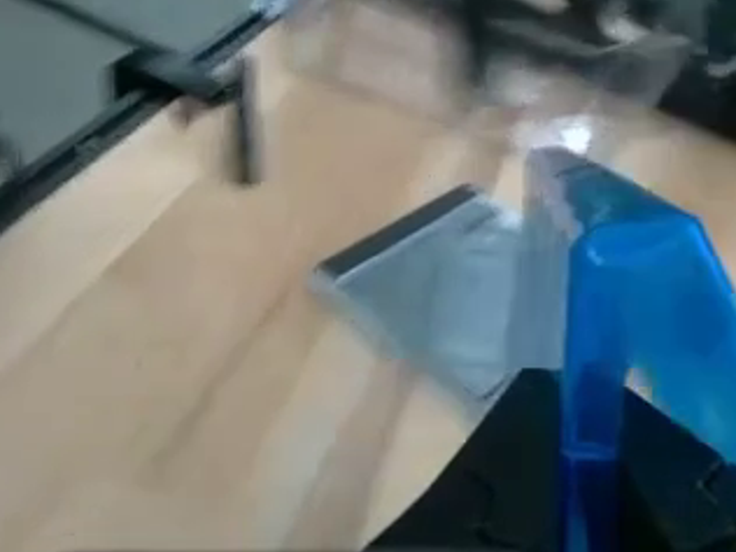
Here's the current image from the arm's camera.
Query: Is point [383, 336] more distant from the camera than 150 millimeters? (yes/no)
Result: Yes
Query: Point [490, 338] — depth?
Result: 35.3 centimeters
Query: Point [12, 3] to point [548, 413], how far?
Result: 224.1 centimeters
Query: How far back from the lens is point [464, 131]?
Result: 49.2 centimeters
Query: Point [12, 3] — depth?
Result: 202.3 centimeters
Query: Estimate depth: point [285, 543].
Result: 26.5 centimeters
